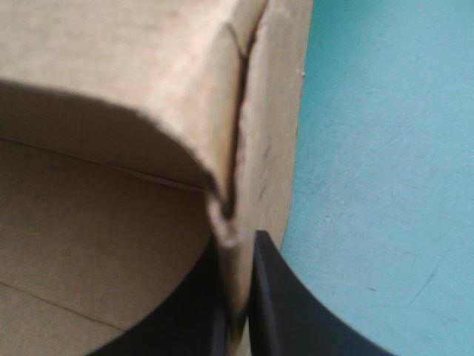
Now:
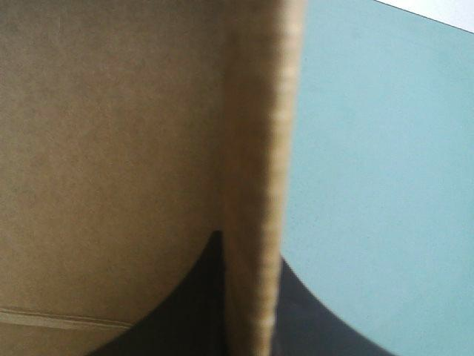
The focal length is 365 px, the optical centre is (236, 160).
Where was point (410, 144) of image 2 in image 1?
out of view
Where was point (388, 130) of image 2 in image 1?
out of view
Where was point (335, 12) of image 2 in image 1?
out of view
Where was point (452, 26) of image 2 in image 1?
out of view
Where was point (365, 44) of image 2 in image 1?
out of view
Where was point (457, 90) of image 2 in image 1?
out of view
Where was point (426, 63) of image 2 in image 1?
out of view
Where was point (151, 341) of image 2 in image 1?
on the gripper
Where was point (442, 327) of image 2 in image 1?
out of view
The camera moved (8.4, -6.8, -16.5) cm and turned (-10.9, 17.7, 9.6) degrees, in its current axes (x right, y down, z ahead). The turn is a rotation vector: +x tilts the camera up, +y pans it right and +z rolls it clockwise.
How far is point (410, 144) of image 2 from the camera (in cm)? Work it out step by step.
In image 1: out of view, so can't triangulate
Estimated depth ≈ 49.1 cm
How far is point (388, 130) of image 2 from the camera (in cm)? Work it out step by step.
In image 1: out of view, so can't triangulate
Estimated depth ≈ 49.4 cm
